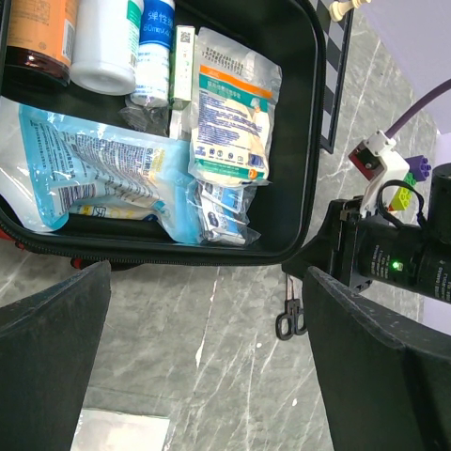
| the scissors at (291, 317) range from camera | 456 mm |
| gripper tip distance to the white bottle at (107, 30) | 186 mm |
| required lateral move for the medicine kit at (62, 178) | Left |
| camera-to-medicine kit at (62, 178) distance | 235 mm |
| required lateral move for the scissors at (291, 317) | Right |
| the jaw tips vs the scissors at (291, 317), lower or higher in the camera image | Higher |
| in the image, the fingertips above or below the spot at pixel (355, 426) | Above |
